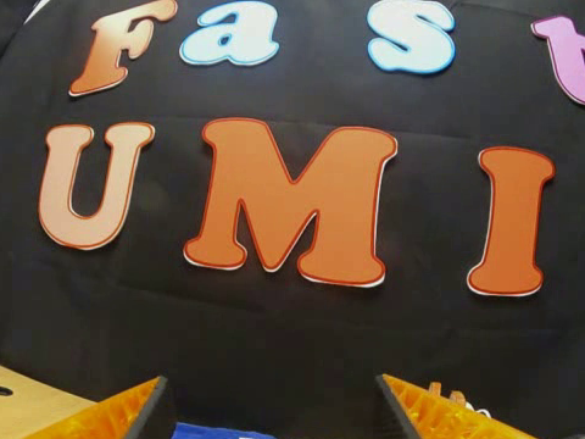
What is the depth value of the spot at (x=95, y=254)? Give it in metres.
0.674
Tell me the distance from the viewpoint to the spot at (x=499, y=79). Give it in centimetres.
64.9
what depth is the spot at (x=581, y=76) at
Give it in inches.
24.3
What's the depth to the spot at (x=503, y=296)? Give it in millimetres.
567
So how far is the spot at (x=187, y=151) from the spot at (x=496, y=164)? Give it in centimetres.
56.0
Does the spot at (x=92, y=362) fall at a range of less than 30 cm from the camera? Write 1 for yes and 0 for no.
0
